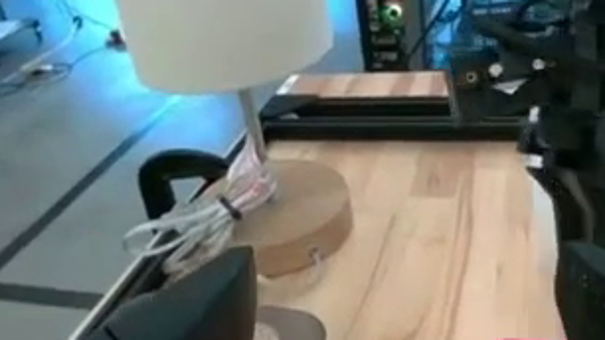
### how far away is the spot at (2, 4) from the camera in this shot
486.5 cm

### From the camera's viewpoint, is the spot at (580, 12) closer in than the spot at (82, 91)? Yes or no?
yes

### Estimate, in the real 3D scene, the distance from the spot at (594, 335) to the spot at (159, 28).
40.3 cm

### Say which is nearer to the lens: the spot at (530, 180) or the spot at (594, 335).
the spot at (594, 335)

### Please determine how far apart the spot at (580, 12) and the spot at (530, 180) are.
33.3 cm

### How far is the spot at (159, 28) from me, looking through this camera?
44.8 cm

